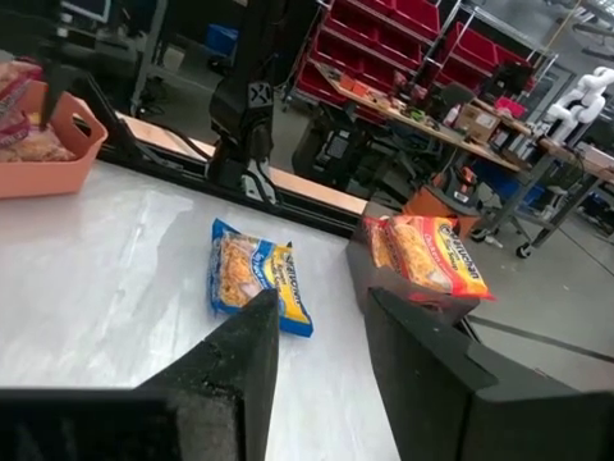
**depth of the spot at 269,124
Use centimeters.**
Estimated at 57.4cm.

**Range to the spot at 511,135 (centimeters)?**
Its depth is about 365.6cm.

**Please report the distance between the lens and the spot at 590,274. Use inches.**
The spot at 590,274 sits about 167.5in away.

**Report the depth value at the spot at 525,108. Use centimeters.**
It's roughly 401.3cm from the lens.

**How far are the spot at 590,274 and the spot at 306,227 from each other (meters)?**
About 4.576m apart.

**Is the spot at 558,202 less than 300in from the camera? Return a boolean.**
true

